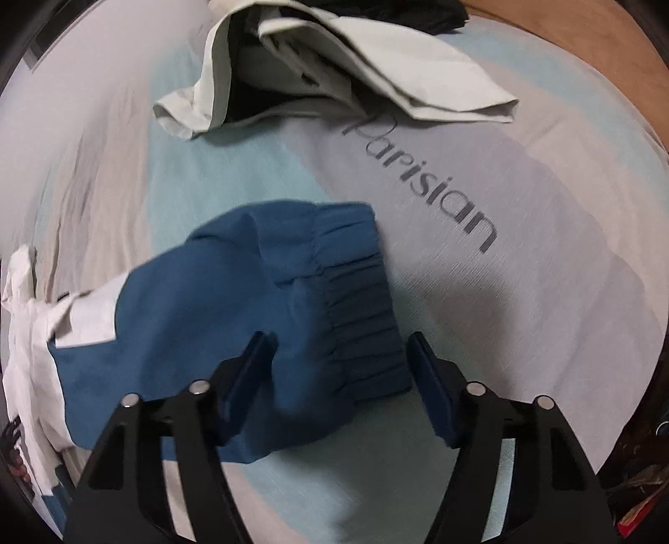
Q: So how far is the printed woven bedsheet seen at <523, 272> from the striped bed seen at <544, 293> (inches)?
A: 0.8 inches.
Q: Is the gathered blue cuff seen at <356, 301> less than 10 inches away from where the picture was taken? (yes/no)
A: Yes.
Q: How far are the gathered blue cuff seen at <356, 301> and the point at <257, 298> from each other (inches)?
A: 1.9 inches.
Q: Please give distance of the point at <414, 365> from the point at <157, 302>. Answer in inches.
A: 5.5 inches.
